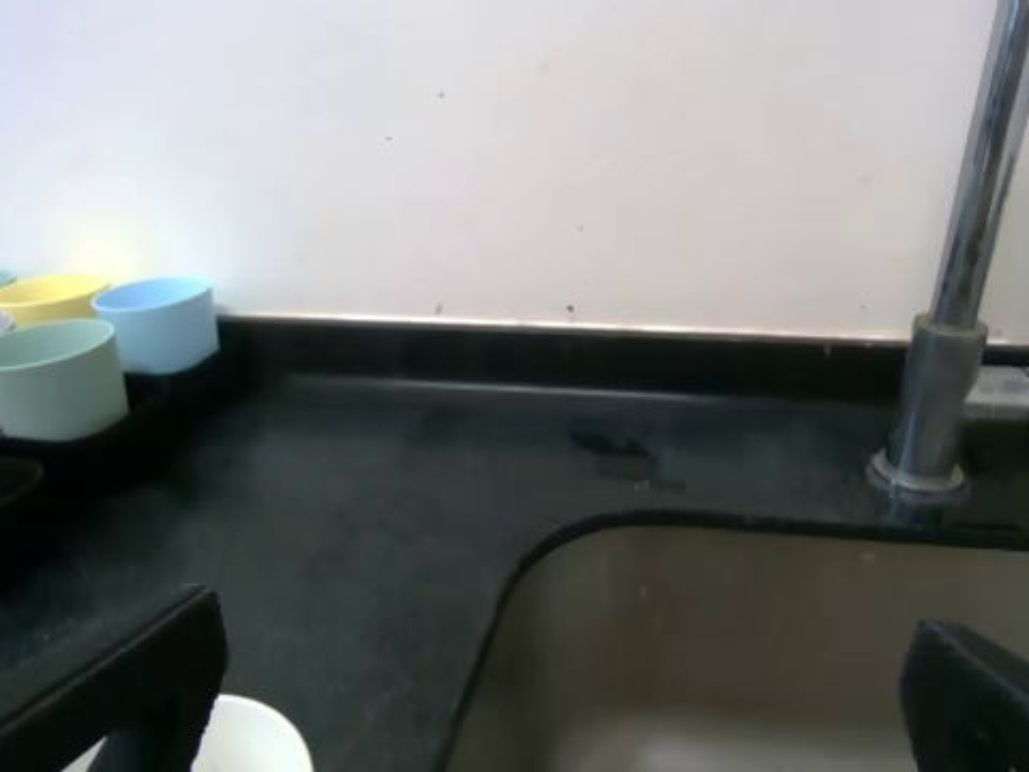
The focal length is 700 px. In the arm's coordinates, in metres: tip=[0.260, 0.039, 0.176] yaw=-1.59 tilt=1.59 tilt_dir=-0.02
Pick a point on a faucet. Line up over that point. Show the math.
Faucet: at (955, 393)
Going straight down, the gripper lands: below the picture
Gap right in the picture ~ 0.195 m
Gap up in the picture ~ 0.258 m
Picture right, in the arm's axes = (cos(yaw), sin(yaw)) = (cos(-1.59), sin(-1.59)) = (-0.019, -1.000)
Picture up, in the arm's axes = (-sin(yaw), cos(yaw)) = (1.000, -0.019)
Move = gap right * picture right + gap up * picture up = 0.195 * (-0.019, -1.000) + 0.258 * (1.000, -0.019) = (0.254, -0.200) m
New position = tip + move = (0.260, 0.039) + (0.254, -0.200) = (0.514, -0.161) m
Distance to move = sqrt(0.254**2 + (-0.200)**2) = 0.323 m
Lined up already (within 0.02 m)? 0.323 >= 0.02, so no
